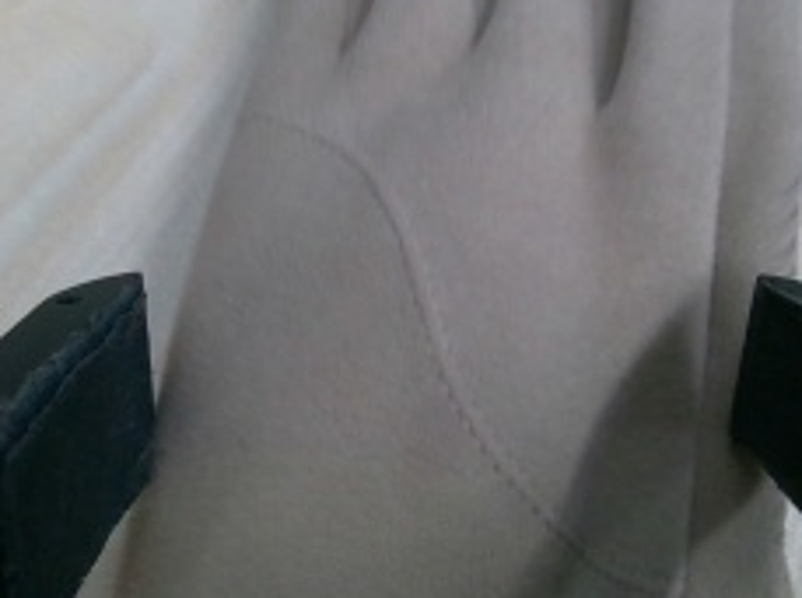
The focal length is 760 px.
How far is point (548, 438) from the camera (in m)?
0.108
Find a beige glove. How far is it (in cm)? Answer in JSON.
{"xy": [457, 501], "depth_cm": 10.1}
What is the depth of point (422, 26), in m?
0.150
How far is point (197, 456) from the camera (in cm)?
10.0
